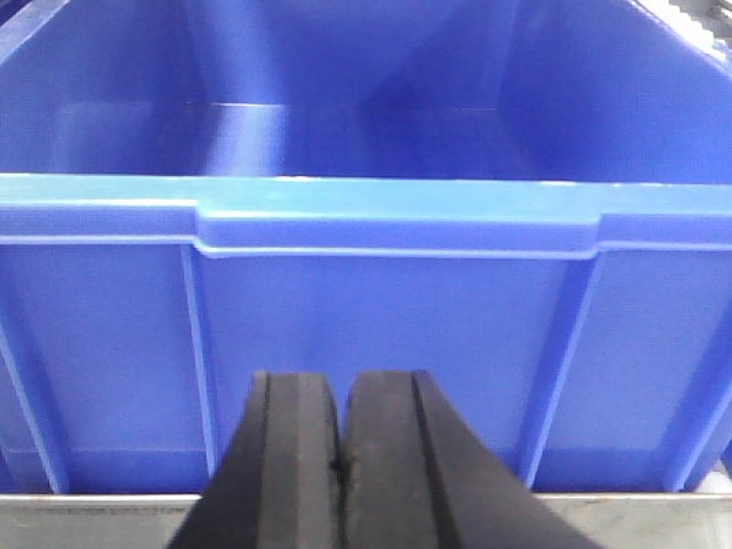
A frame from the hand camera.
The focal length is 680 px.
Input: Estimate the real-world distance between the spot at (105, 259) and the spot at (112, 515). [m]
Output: approximately 0.138 m
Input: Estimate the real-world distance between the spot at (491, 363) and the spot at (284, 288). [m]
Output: approximately 0.085 m
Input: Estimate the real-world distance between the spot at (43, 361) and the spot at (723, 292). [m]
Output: approximately 0.243 m
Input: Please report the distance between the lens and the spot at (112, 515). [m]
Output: approximately 0.298 m
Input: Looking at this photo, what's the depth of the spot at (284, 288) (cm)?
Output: approximately 22.6 cm
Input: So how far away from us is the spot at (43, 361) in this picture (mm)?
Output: approximately 250 mm
